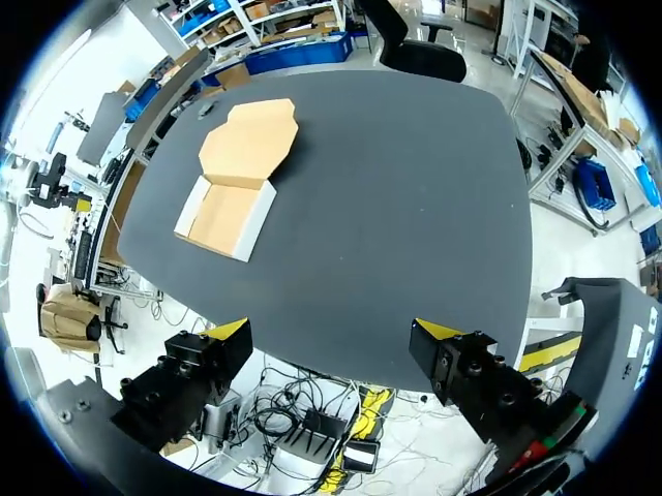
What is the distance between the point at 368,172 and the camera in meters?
0.356

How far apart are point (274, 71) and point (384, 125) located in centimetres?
247.6

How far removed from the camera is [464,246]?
11.33 inches

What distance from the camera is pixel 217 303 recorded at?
0.353 meters

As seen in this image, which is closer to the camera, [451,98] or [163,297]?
[451,98]

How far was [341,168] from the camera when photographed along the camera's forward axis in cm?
36.9

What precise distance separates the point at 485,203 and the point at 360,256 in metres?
0.234

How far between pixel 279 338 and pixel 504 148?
55.6 centimetres

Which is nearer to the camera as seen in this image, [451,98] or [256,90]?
[451,98]

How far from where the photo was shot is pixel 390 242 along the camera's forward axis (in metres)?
0.316

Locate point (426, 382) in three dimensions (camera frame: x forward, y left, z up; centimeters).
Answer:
(24.7, -13.3, -19.3)

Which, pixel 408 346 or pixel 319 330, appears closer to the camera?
pixel 408 346

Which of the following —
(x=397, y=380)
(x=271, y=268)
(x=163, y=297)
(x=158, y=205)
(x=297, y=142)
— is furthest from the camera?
(x=163, y=297)

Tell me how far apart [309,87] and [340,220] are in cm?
42.1

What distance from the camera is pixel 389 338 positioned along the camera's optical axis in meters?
0.279

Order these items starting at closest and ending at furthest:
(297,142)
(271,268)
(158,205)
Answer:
(271,268)
(297,142)
(158,205)

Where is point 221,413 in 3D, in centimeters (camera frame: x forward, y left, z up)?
(74.6, 55.8, -83.0)

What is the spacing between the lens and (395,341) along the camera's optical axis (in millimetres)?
276

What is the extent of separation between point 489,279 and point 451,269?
0.069 meters

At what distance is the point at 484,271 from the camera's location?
27.0cm

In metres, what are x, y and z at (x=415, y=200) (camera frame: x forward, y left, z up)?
(0.324, -0.130, 0.075)

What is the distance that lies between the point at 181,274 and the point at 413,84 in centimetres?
71.0

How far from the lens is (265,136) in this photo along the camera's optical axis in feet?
1.188
